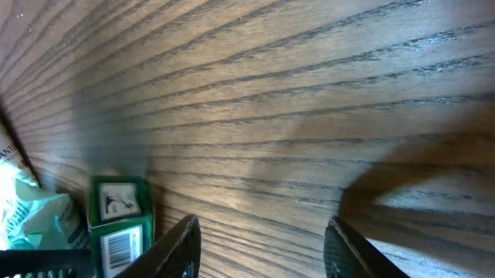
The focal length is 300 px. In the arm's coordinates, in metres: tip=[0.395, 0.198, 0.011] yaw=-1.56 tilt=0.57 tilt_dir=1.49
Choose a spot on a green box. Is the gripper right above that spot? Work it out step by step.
Green box: pixel (120, 209)
Going straight down, the gripper lands at: (288, 200)
Error right in the picture ~ -0.084 m
Error up in the picture ~ -0.029 m
Picture right, in the arm's axes = (cos(yaw), sin(yaw)) = (cos(-1.56), sin(-1.56)) = (0.011, -1.000)
Picture up, in the arm's axes = (-sin(yaw), cos(yaw)) = (1.000, 0.011)
Move = error right * picture right + error up * picture up = -0.084 * (0.011, -1.000) + (-0.029) * (1.000, 0.011) = (-0.030, 0.084) m
Target = tip + move = (0.395, 0.198) + (-0.030, 0.084) = (0.365, 0.282) m
Distance to move = sqrt((-0.030)**2 + 0.084**2) = 0.089 m
Lined up (within 0.02 m)? 0.089 >= 0.02, so no
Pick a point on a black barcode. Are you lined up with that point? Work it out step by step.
Black barcode: pixel (119, 243)
Going straight down, the gripper lands at: (288, 200)
Error right in the picture ~ -0.080 m
Error up in the picture ~ -0.044 m
Picture right, in the arm's axes = (cos(yaw), sin(yaw)) = (cos(-1.56), sin(-1.56)) = (0.011, -1.000)
Picture up, in the arm's axes = (-sin(yaw), cos(yaw)) = (1.000, 0.011)
Move = error right * picture right + error up * picture up = -0.080 * (0.011, -1.000) + (-0.044) * (1.000, 0.011) = (-0.045, 0.080) m
Target = tip + move = (0.395, 0.198) + (-0.045, 0.080) = (0.350, 0.278) m
Distance to move = sqrt((-0.045)**2 + 0.080**2) = 0.092 m
Lined up (within 0.02 m)? 0.092 >= 0.02, so no
